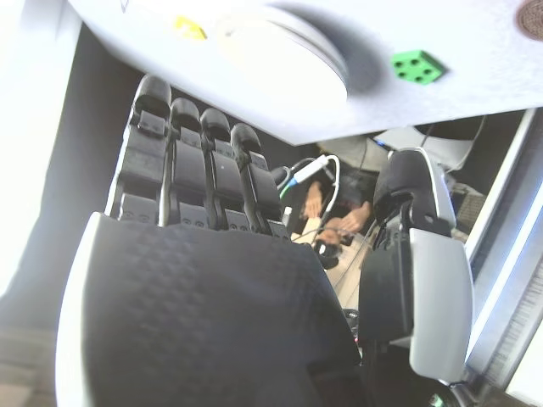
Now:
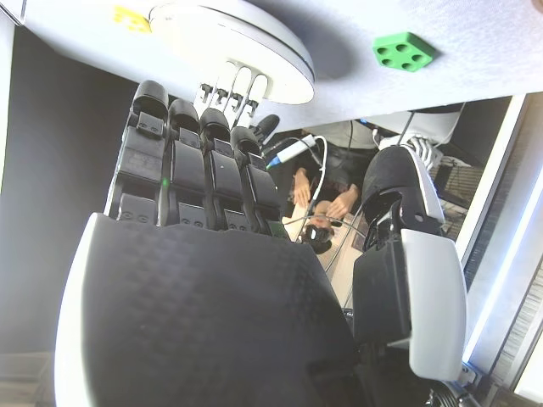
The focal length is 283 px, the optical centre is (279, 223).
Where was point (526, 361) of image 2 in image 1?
[517, 363]
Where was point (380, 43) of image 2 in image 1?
[397, 58]
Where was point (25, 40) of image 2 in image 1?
[87, 43]
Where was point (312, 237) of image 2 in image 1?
[320, 252]
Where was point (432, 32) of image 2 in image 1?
[440, 51]
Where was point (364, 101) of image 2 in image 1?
[382, 113]
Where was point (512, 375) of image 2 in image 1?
[503, 375]
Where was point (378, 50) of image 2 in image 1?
[396, 64]
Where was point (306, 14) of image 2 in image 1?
[339, 31]
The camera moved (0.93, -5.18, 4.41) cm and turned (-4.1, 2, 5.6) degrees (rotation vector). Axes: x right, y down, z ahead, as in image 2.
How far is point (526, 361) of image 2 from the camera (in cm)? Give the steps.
Same point in image 1: (517, 363)
Lens distortion: too large to triangulate
Estimated depth ≈ 37.4 cm
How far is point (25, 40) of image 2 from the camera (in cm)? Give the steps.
Same point in image 1: (87, 43)
Lens distortion: too large to triangulate
Estimated depth ≈ 59.8 cm
